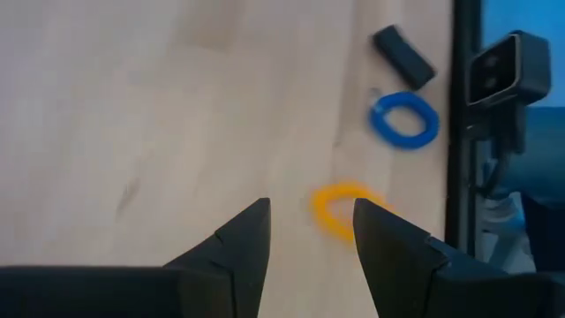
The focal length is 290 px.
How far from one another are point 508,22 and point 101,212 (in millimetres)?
388

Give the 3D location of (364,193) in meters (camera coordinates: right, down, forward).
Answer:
(0.060, 0.024, 0.216)

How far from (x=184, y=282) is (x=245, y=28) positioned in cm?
23.7

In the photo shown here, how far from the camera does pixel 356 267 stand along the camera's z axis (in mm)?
205

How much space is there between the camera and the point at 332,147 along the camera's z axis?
0.222m

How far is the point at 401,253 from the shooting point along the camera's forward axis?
0.232ft

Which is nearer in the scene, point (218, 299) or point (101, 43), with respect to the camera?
point (218, 299)

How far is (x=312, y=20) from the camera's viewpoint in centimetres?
24.6

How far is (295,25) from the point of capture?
0.242 meters

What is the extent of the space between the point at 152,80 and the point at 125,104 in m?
0.026

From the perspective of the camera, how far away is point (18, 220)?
0.605ft

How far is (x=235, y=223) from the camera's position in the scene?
8.2cm

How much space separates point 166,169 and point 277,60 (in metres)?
0.121

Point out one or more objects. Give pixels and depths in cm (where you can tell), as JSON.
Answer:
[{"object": "metal ring", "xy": [405, 119]}, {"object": "small black clip", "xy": [403, 54], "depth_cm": 23.4}]

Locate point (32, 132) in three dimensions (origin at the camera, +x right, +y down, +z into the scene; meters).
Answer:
(-0.177, -0.021, 0.198)

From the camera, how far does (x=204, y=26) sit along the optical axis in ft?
0.760

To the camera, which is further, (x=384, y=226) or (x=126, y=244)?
(x=126, y=244)
